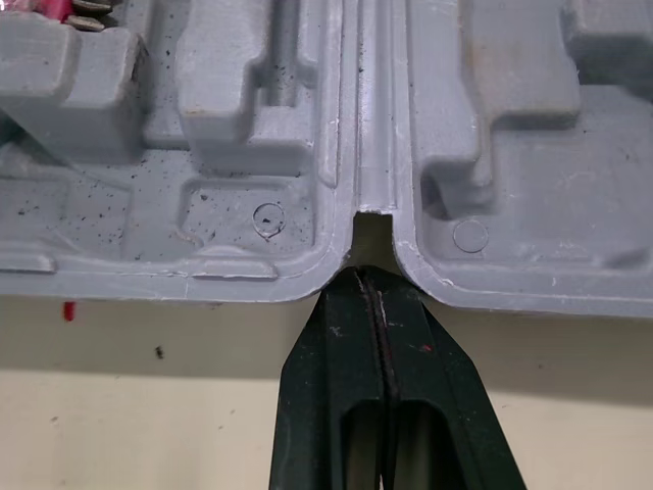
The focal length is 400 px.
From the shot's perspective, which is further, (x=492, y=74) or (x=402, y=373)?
(x=492, y=74)

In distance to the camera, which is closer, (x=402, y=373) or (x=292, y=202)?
(x=402, y=373)

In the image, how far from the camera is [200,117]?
0.091 meters

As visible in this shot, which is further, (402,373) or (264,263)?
(264,263)

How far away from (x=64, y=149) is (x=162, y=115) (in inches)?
1.05

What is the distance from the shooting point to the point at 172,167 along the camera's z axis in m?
0.104

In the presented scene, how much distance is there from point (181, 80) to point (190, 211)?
3.1cm

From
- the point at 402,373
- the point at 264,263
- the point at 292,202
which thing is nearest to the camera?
the point at 402,373

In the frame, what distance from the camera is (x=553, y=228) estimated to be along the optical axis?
0.334 feet

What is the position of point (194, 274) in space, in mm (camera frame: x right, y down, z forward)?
(-28, 6, 82)

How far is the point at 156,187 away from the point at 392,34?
7.0 cm

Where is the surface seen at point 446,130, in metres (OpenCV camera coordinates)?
(0.027, -0.026, 0.090)

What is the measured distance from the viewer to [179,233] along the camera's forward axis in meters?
0.100

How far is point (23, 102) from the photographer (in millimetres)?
91

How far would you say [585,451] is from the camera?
98mm

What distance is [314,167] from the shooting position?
90mm

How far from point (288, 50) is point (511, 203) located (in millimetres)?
70

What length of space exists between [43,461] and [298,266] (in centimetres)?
8.1

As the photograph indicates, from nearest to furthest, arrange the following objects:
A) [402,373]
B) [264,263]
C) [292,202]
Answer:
[402,373] < [264,263] < [292,202]

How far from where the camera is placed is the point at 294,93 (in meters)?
0.100

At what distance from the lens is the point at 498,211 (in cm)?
10.2

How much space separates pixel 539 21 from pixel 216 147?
0.306 ft

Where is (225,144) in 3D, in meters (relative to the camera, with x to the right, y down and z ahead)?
(-0.025, -0.024, 0.096)
